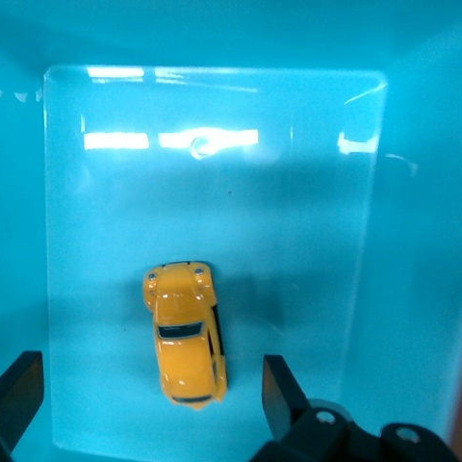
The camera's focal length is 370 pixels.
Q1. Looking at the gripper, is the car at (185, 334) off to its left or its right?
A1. right

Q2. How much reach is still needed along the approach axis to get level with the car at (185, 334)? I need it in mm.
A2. 73mm

